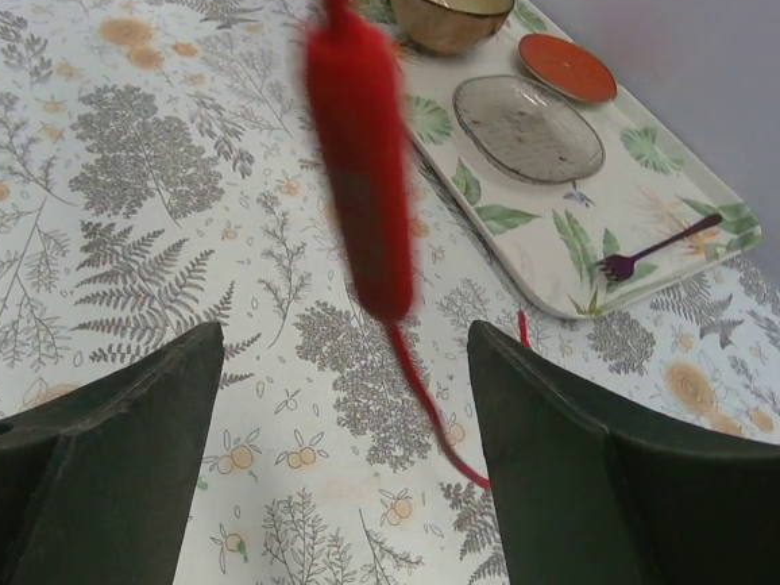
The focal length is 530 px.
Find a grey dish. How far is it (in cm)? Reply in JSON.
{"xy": [529, 133], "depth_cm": 52.2}
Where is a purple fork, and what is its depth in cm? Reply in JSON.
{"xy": [616, 266], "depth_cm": 44.2}
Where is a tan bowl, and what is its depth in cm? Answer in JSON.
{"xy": [458, 18], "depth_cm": 50.4}
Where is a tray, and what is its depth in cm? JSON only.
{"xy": [547, 233], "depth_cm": 45.0}
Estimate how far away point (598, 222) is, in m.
0.47
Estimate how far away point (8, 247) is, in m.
0.33
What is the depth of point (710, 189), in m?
0.54
